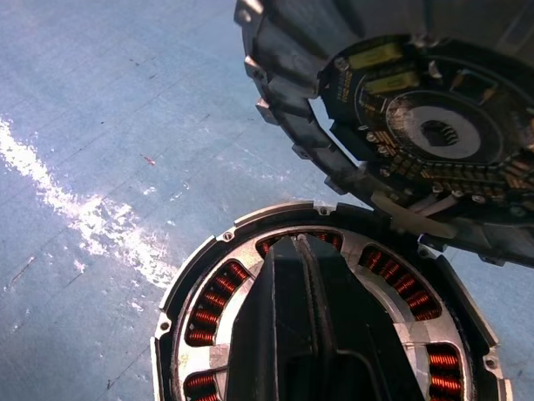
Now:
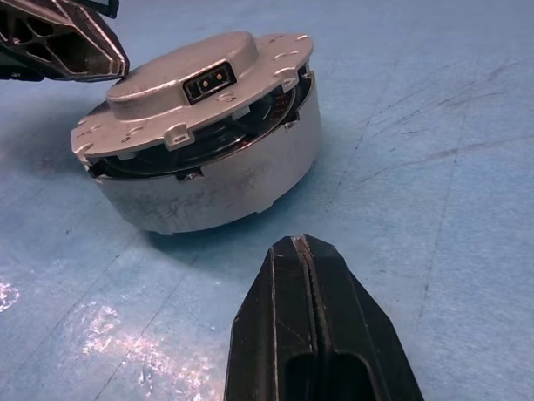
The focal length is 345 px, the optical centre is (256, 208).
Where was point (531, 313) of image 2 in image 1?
out of view
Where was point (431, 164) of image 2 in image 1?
out of view
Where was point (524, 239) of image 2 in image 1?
out of view
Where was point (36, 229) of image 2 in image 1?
[69, 355]
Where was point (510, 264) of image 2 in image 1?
out of view
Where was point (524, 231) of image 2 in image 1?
out of view
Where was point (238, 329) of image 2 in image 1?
on the gripper
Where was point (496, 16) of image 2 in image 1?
out of view
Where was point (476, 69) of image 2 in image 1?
out of view
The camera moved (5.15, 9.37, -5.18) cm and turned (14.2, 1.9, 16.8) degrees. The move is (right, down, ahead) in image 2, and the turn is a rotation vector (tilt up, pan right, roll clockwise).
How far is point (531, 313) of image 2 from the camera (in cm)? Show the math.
Match in image 1: out of view, so can't triangulate
Depth by eye ~ 8.8 cm
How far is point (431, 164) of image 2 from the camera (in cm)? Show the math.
Match in image 1: out of view, so can't triangulate
Depth by eye ~ 13.1 cm
